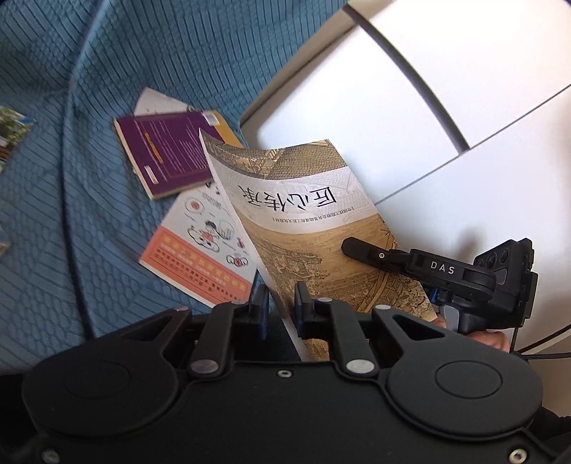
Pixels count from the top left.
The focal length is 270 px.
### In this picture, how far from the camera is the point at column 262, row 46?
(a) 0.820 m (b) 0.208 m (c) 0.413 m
c

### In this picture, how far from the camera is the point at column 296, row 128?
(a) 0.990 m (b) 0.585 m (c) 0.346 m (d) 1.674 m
b

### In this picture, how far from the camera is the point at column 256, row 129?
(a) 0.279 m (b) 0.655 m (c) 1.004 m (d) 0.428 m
b

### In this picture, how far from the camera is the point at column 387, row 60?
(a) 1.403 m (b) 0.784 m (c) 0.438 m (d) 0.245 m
c

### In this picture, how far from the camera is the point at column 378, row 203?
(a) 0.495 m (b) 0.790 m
a

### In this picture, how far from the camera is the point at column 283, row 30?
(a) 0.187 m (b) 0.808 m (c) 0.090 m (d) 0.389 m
d

